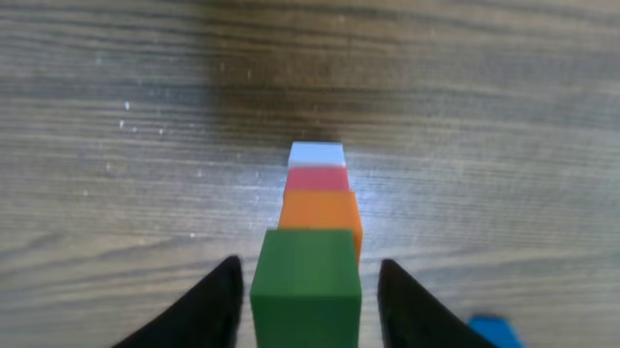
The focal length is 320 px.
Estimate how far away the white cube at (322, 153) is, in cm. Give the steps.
Real span ~ 2.6 cm
Edges: (290, 155), (343, 152)
Apparent span = sqrt((343 - 290)**2 + (155 - 152)**2) = 53 px
Depth = focal length * real span / apparent span = 320 * 2.6 / 53 = 15.7 cm
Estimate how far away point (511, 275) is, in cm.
19.7
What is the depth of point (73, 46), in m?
0.15
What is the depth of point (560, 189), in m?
0.17
